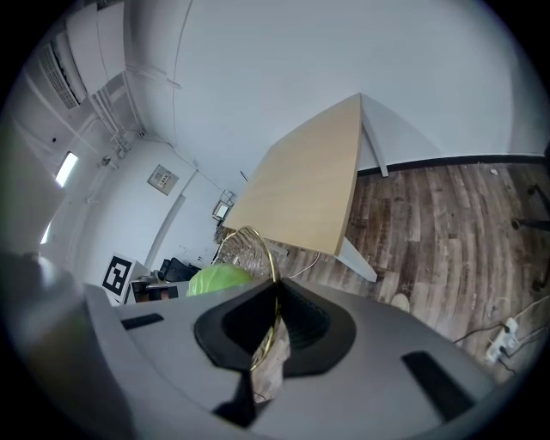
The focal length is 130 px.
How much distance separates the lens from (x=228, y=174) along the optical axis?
7.717 ft

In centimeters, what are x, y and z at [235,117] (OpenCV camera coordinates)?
(-43.5, -106.3, 112.2)

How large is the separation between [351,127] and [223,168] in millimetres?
2264

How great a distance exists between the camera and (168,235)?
230.9 centimetres

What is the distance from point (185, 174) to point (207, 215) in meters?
1.070

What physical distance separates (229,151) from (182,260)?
2540 millimetres

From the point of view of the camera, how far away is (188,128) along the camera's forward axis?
58.55 inches

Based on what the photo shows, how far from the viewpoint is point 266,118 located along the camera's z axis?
3.346ft

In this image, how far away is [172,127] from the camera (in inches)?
61.23

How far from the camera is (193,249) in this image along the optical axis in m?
2.652

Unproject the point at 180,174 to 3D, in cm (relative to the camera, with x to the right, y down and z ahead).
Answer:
(-212.1, -98.0, 238.5)

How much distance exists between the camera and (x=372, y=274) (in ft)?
1.940

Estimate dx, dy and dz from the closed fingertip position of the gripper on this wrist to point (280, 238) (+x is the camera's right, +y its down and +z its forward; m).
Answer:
(0.020, 0.010, 0.301)

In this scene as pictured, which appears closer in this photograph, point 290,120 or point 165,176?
point 290,120

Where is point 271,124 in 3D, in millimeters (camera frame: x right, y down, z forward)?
(-51, -893, 1067)

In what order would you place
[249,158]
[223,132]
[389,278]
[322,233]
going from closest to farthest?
1. [322,233]
2. [389,278]
3. [223,132]
4. [249,158]

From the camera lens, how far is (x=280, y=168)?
0.729 meters

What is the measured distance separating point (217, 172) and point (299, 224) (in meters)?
2.576

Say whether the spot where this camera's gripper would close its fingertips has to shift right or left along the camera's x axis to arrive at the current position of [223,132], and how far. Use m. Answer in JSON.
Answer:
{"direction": "left", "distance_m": 0.667}

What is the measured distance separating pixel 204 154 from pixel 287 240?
2.423m

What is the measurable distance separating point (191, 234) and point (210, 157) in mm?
1729

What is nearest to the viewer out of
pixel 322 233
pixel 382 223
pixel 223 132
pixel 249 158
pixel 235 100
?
pixel 322 233

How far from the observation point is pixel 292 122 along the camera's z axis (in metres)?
0.964

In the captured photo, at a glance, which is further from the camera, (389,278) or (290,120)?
(290,120)

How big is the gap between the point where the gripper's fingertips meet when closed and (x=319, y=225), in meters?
0.245

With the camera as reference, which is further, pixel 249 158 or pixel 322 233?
pixel 249 158

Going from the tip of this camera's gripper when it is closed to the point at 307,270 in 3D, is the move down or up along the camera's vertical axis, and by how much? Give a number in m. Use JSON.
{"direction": "down", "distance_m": 0.408}
